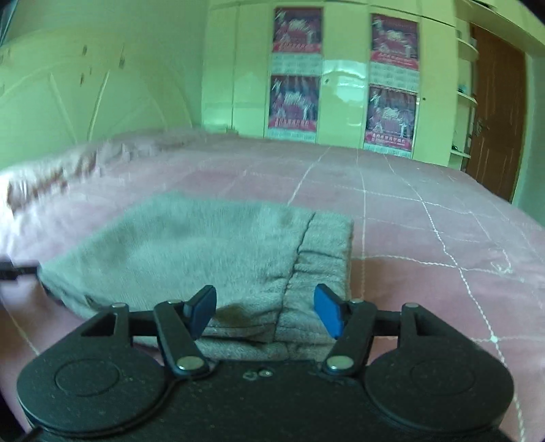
Which of the two, the spot at pixel (300, 129) or the spot at pixel (64, 176), is further from the camera? Tell me briefly.
It would be the spot at pixel (300, 129).

Work out how far the spot at pixel (178, 41) is from the camera's viewpoint. Tell me briefly.
Somewhere near 4.6 feet.

Please tell me the depth of the spot at pixel (399, 227) as seen from the camera. Tell me briefly.
The depth is 1.4 feet.

